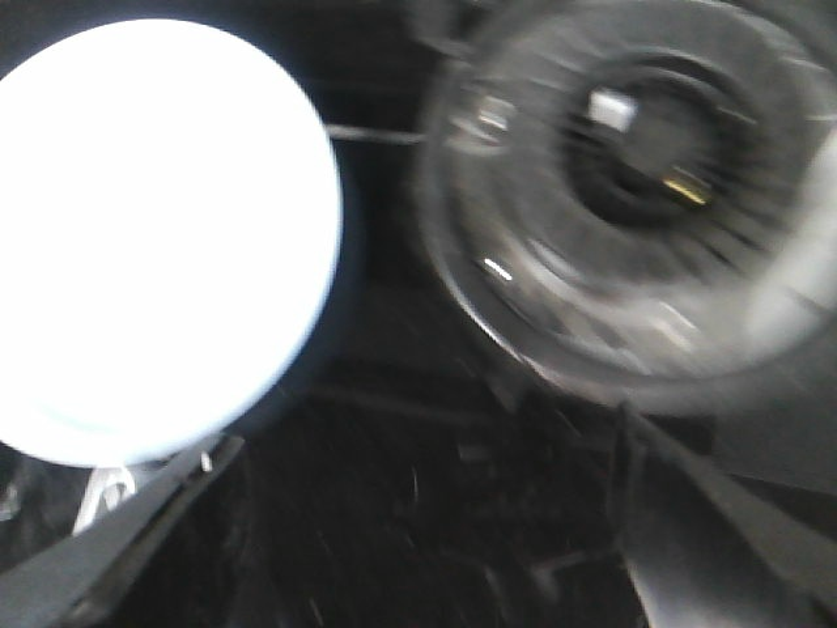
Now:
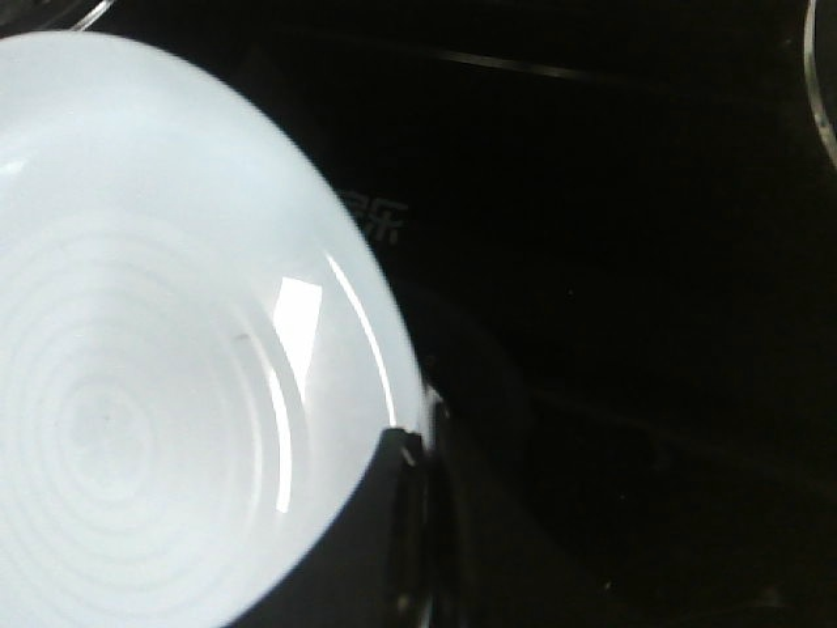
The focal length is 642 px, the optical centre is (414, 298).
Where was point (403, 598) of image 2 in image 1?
on the gripper
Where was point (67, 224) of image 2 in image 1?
out of view
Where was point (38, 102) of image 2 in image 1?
out of view
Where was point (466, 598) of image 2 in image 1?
on the gripper
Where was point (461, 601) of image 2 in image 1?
on the gripper
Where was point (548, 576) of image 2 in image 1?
on the gripper
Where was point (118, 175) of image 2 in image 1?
out of view
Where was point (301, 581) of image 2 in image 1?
on the gripper
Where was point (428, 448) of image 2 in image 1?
on the gripper
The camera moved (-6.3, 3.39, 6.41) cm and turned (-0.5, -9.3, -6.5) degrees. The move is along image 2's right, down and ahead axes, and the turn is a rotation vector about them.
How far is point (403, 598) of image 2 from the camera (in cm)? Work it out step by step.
In image 1: it moves with the camera, so can't triangulate
Depth by eye ≈ 6.6 cm
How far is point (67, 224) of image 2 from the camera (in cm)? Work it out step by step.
In image 1: out of view, so can't triangulate
Depth by eye ≈ 16.0 cm
